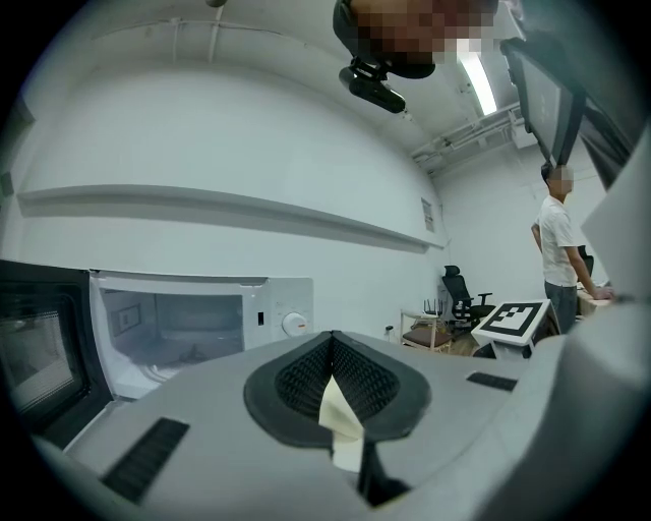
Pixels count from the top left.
- Tell me: the spot at (287,119) or the office chair at (463,296), which is nearer the camera?
= spot at (287,119)
- Relative to the spot at (285,158), how far back does the spot at (354,121) sit? Report lengths in meters. Number only.
= 0.51
- Please tell me whether the spot at (191,211) or the spot at (254,336) is farther from the camera.
= spot at (191,211)
- How far back is the spot at (379,136) relative to the spot at (215,247), as seen by the camera? Report lengths in meters. Number only.
= 0.90
- From the office chair at (463,296), how far is the spot at (354,121)? Report lengths in meters. Number only.
= 2.89
- In the actual world, the spot at (254,336) is how far from the spot at (215,247)? Report lengths in meters. Number only.
= 0.84
